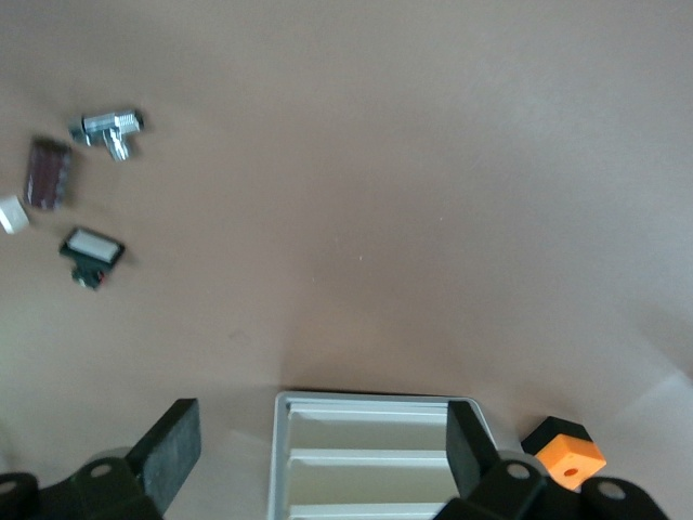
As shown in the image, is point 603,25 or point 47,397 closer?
point 603,25

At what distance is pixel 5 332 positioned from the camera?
0.488m

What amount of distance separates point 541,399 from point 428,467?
0.210 metres

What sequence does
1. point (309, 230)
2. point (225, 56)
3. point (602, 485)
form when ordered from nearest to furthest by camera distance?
point (602, 485) < point (225, 56) < point (309, 230)

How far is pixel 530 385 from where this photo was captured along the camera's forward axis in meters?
0.599

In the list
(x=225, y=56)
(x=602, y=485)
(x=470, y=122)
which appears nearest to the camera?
(x=602, y=485)

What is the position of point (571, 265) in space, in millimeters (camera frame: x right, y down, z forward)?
(259, 2, 489)

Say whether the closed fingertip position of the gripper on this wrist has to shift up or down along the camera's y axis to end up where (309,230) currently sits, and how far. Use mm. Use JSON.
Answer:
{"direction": "up", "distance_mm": 98}

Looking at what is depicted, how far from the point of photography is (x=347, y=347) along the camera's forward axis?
1.757 ft

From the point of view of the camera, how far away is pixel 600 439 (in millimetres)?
684

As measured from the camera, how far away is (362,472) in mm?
523

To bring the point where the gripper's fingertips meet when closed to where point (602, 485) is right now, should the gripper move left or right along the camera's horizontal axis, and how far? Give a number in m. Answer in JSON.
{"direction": "right", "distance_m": 0.070}

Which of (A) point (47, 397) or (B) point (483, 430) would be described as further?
(A) point (47, 397)

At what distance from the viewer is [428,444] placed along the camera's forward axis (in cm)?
58.8

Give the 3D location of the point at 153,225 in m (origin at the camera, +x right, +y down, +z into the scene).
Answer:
(-0.201, -0.040, 0.427)

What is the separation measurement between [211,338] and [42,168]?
25.0 cm

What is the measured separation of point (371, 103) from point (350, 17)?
0.229 feet

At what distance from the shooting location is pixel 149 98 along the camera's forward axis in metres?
0.361

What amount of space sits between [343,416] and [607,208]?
409mm

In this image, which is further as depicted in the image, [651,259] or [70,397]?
[70,397]

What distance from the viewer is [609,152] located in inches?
16.33

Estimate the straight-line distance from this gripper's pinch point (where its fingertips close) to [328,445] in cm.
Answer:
42.4

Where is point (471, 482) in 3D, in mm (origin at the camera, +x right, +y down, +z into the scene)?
(35, 63, 121)

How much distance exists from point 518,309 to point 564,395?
0.665 feet

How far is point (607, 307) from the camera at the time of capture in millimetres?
528

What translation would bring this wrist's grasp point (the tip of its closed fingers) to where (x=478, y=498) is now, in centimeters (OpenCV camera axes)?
(3.9, -1.1, -7.3)

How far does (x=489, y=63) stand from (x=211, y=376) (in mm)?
480
